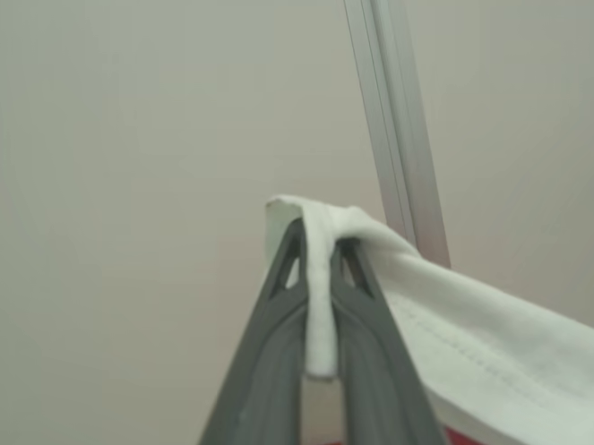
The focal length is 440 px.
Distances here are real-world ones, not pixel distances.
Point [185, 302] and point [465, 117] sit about 33.1 centimetres from each other.
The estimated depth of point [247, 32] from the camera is 39.2 centimetres.
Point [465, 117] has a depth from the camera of 44.4 centimetres.
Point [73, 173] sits 37.0 centimetres from the camera.
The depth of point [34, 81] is 36.1 centimetres.
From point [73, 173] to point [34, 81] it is 8.0 centimetres.
